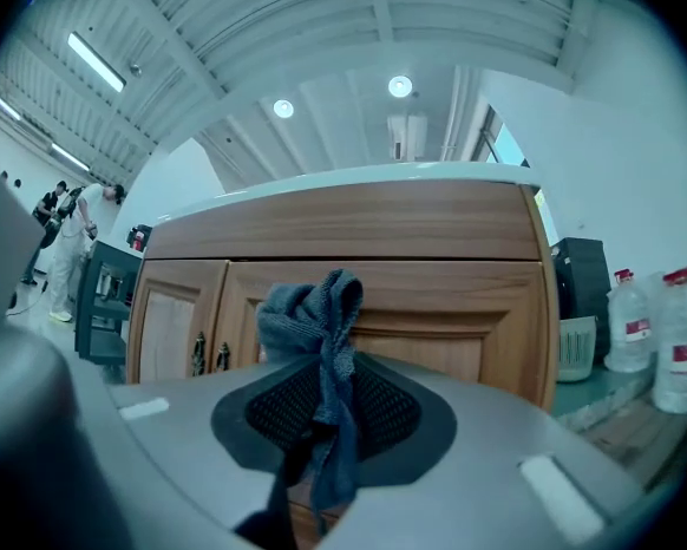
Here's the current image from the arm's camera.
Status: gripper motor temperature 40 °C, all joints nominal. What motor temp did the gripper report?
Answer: The gripper motor reported 40 °C.
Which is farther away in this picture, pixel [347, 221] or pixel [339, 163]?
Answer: Pixel [339, 163] is more distant.
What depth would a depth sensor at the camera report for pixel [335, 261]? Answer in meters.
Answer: The camera is 0.136 m from pixel [335, 261].
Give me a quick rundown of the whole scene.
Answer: A gripper is in the foreground with a bunched blue-grey cloth at its middle, facing a wooden cabinet with a pale top. Clear bottles with red caps stand on the right, and a few people are in the background on the left. The room has white walls and a ribbed ceiling with lights on.
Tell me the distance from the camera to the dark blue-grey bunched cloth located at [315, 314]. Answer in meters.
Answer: The dark blue-grey bunched cloth located at [315, 314] sits about 0.105 m away.
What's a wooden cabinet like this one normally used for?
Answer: It's normally used for storing things behind closed doors.
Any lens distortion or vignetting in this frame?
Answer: Yes, fisheye distortion with dark corners.
